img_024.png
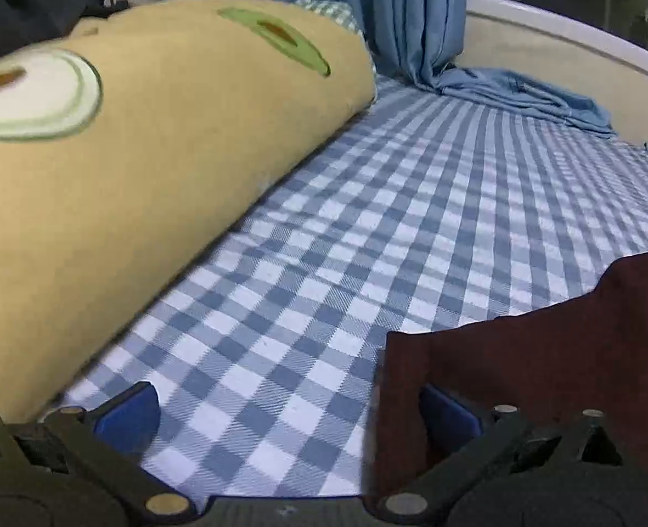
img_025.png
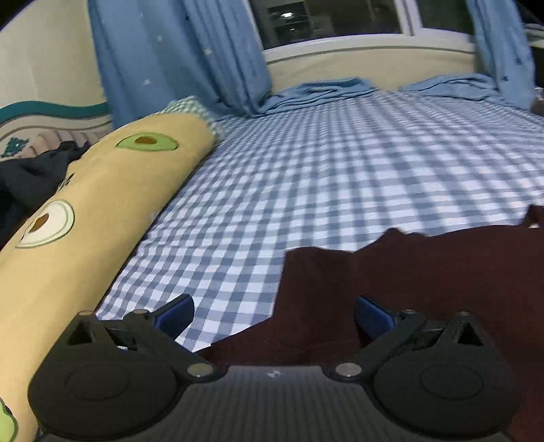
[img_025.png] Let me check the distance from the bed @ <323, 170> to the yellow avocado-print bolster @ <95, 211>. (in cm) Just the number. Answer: 37.0
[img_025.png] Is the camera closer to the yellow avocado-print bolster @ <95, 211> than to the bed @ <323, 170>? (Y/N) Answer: Y.
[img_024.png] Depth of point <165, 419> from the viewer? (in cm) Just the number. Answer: 14.6
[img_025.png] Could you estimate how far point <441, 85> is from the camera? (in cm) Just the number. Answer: 80.0
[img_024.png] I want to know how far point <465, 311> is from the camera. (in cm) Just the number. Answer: 22.4
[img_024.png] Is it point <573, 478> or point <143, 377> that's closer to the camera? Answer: point <573, 478>
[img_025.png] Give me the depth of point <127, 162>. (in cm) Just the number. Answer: 39.8
